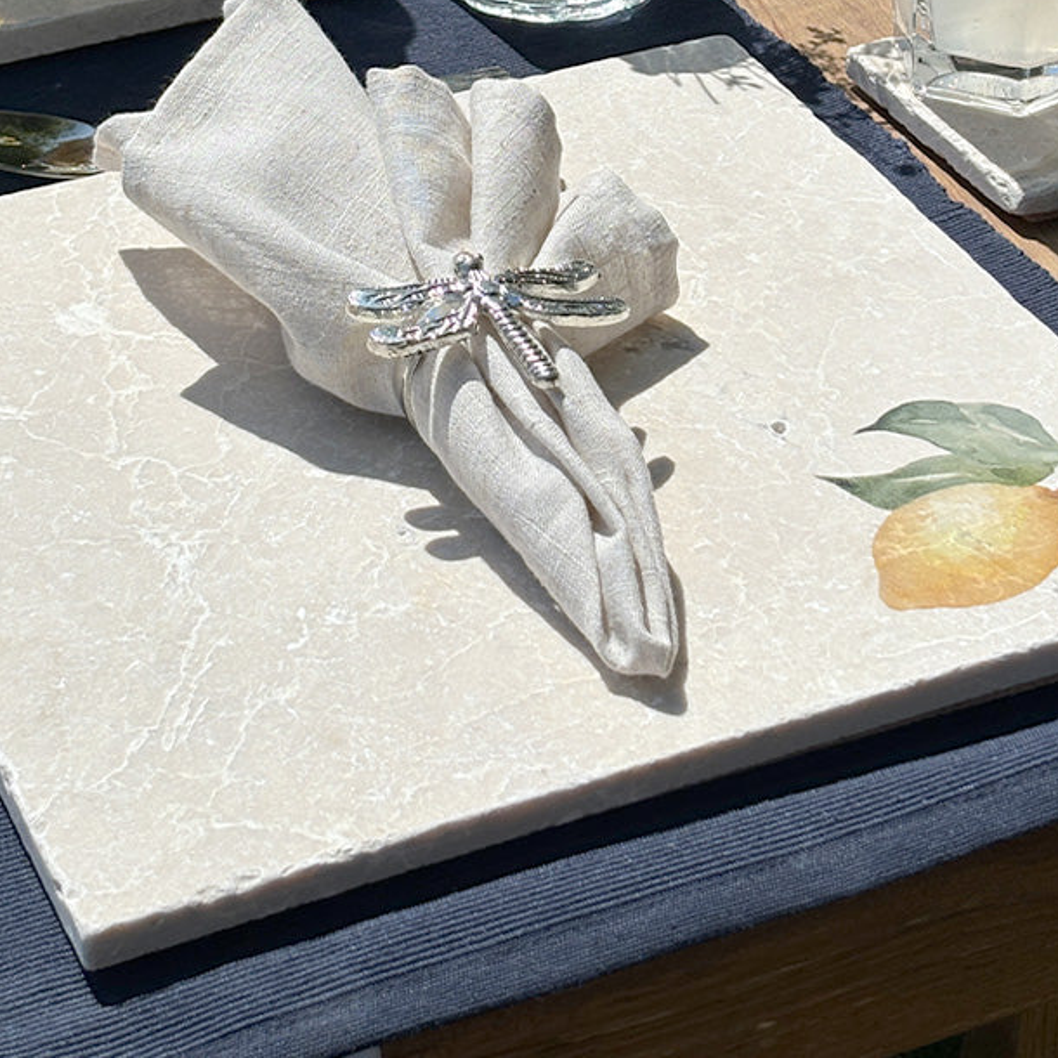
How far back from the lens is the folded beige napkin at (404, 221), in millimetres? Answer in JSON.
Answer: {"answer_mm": 920}
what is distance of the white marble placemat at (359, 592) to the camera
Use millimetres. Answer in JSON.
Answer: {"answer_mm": 855}
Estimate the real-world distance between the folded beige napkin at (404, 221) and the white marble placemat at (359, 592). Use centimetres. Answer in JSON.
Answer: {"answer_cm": 10.7}
